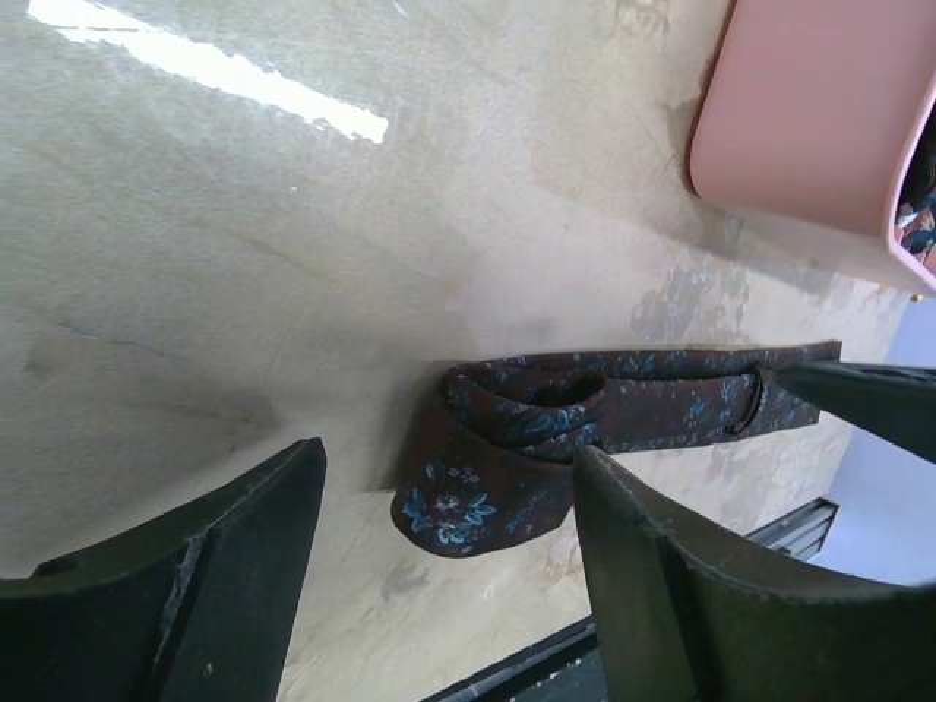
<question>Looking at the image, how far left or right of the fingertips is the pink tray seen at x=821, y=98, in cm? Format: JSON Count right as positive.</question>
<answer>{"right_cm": 13.3}</answer>
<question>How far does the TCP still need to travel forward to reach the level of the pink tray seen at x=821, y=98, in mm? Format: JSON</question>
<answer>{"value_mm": 123}</answer>
